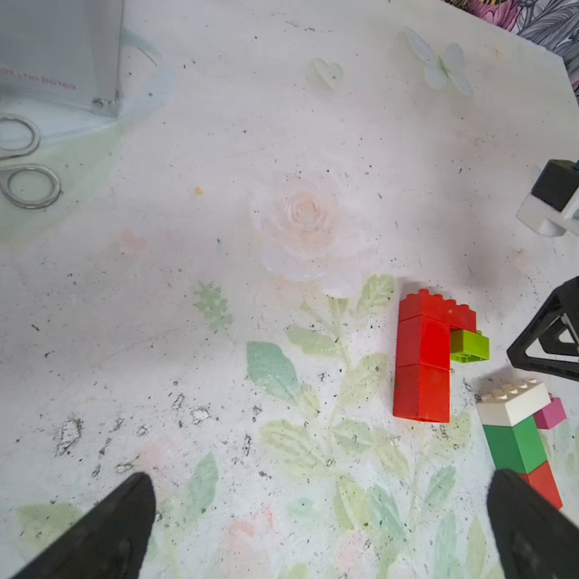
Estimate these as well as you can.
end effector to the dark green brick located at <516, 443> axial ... 15.3 centimeters
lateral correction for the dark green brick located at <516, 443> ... right
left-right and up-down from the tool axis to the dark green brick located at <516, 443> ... right: 16.7 centimeters, down: 15.5 centimeters
